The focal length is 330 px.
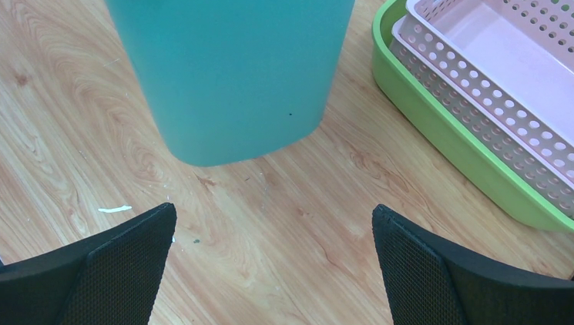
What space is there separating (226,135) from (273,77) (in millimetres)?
84

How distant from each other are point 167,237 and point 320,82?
23.7cm

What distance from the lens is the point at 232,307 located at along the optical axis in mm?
329

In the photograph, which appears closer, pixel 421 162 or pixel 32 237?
pixel 32 237

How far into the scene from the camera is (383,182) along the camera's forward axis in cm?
39.8

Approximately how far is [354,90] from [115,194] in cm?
31.8

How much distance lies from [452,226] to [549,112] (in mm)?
198

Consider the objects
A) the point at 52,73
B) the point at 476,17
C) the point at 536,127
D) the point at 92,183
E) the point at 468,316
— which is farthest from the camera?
the point at 476,17

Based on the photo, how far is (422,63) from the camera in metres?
0.367

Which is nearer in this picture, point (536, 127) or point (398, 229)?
point (398, 229)

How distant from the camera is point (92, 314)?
8.6cm

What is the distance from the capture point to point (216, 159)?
1.221 ft

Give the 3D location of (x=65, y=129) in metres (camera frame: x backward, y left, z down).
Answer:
(-0.382, 0.257, -0.038)

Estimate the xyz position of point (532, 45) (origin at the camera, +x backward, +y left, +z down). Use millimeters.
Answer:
(-450, -334, -160)

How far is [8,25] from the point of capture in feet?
1.401

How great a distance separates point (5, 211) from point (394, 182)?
42.9 centimetres

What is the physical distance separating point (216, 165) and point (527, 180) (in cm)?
34.4

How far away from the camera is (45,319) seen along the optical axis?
0.227 feet

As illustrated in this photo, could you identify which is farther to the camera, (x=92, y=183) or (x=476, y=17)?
(x=476, y=17)

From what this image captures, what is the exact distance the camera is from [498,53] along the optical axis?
1.448ft

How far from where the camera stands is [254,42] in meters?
0.245

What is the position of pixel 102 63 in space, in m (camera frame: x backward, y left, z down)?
(-0.420, 0.234, -0.126)

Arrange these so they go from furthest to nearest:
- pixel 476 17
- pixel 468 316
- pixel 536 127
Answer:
1. pixel 476 17
2. pixel 536 127
3. pixel 468 316
